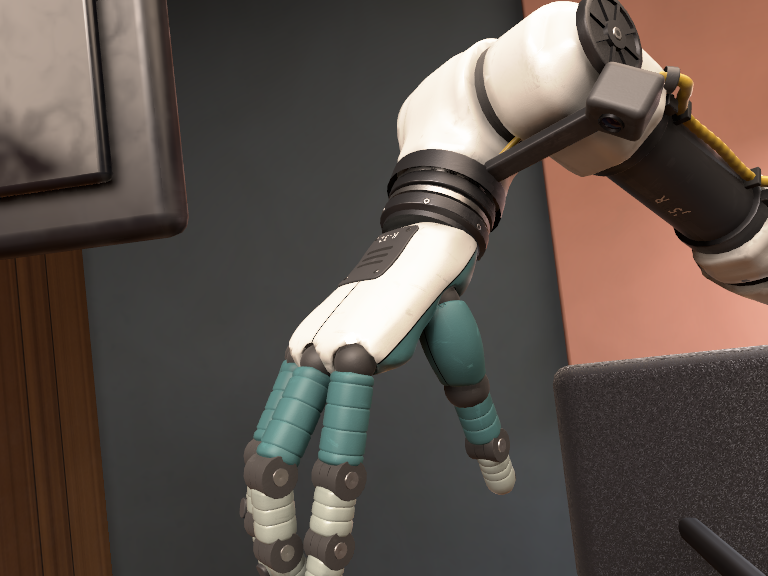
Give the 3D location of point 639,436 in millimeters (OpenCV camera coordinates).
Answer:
(604, 351, 1290)

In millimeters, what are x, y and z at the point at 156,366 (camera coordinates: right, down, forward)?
(-879, 303, 2109)

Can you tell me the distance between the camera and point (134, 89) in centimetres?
38.8

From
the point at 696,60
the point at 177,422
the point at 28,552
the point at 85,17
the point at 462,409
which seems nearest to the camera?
the point at 462,409

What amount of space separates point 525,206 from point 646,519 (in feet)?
3.623

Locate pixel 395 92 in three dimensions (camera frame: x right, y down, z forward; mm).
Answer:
(43, -734, 2049)

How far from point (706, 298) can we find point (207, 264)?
5.847 feet

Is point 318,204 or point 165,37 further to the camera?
point 318,204

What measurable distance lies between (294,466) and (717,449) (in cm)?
136.8

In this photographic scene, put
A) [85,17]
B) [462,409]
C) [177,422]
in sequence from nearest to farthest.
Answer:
[462,409], [85,17], [177,422]

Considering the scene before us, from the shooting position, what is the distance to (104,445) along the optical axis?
212.0 centimetres

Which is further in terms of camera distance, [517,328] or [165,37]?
[517,328]

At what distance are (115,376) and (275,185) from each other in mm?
970

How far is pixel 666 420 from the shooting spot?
50.59 inches

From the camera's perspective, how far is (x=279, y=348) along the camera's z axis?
81.26 inches

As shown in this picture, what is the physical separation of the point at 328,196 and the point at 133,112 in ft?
5.546

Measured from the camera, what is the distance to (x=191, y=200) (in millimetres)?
2115

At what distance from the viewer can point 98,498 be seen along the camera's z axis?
2.073 metres

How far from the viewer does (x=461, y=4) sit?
2035 millimetres

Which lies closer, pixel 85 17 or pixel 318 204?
pixel 85 17

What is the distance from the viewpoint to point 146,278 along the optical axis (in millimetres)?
2123

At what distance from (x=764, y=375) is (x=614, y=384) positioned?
0.337m

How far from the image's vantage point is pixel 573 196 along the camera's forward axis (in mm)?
1873
